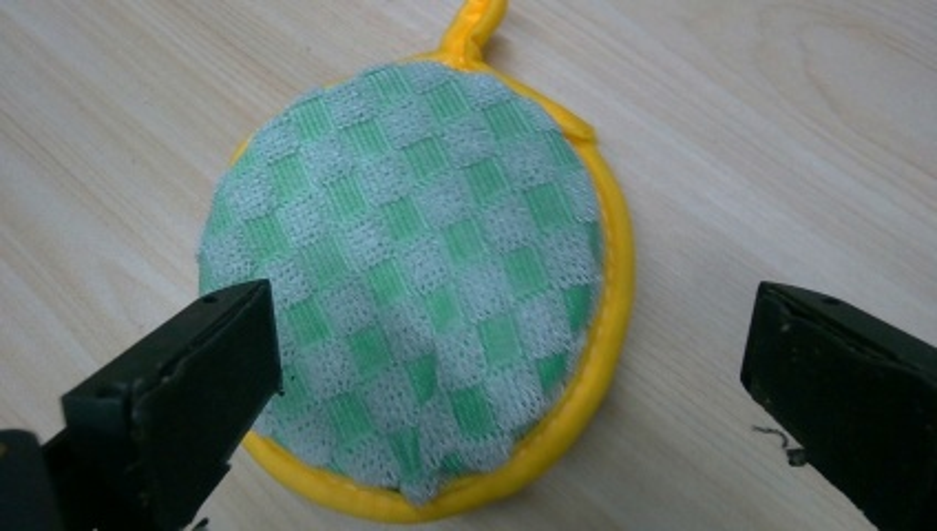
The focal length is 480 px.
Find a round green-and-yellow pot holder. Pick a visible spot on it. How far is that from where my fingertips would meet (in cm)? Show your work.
Where the fingertips would meet: pixel (505, 293), depth: about 11.2 cm
Round green-and-yellow pot holder: pixel (420, 288), depth: about 11.0 cm
Ahead = object depth - fingertip depth = 11.0 - 11.2 = -0.2 cm
Right of the fingertips: about -2.0 cm
Down from the fingertips: about -0.1 cm
Distance = sqrt(ahead^2 + right^2 + down^2) = sqrt((-0.2)^2 + (-2.0)^2 + (-0.1)^2) = 2.0 cm
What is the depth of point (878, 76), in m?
0.141
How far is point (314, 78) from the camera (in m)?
0.161
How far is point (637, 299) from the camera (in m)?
0.135
